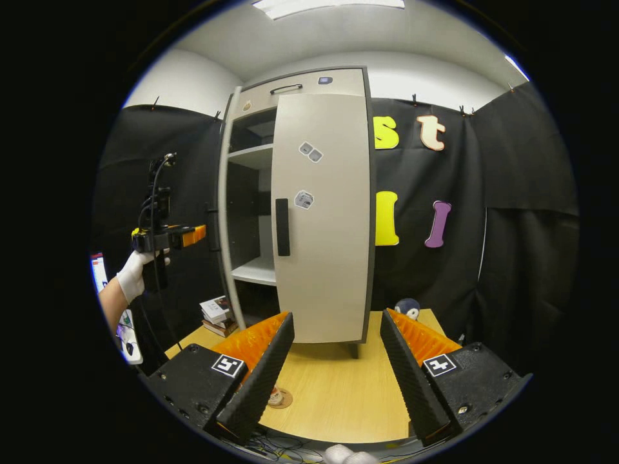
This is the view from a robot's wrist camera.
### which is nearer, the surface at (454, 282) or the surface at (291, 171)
The surface at (291, 171)

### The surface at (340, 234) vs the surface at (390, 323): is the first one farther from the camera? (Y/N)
Y

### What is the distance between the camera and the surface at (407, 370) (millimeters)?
63 millimeters

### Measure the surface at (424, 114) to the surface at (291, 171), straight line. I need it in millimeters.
1041 millimeters

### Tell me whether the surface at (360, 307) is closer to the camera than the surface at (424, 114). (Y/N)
Y

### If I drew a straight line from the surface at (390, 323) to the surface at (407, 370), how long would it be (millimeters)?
49 millimeters

